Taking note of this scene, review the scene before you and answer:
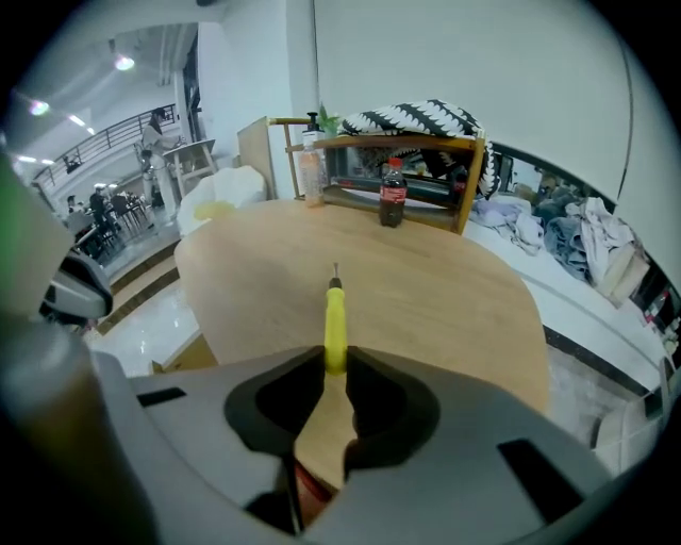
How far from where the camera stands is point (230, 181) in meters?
1.256

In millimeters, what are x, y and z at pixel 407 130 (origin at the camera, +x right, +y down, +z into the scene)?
(156, -319, 282)

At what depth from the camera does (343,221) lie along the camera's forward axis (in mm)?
438

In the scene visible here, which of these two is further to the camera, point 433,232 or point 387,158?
point 387,158

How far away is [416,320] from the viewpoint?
0.185m

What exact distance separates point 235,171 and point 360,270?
1.700 m

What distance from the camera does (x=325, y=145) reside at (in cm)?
45.2

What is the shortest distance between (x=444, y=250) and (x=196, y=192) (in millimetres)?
1911

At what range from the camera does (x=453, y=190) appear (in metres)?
0.600

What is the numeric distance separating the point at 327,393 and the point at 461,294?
228 millimetres

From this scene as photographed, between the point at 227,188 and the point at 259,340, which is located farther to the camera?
the point at 227,188

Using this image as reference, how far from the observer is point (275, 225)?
450 millimetres

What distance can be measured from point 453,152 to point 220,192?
1.788m

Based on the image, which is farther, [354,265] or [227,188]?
[227,188]

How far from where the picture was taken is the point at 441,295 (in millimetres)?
214

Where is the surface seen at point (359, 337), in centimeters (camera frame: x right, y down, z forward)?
(2.3, 7.7, 17.5)

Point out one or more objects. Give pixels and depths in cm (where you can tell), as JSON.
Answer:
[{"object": "yellow handle", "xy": [335, 326], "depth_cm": 12.6}, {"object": "wooden shelf", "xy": [411, 160]}, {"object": "cola bottle", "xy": [393, 194], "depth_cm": 33.6}, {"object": "pale bottle", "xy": [310, 171], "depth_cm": 46.5}]

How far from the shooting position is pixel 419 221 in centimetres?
41.9
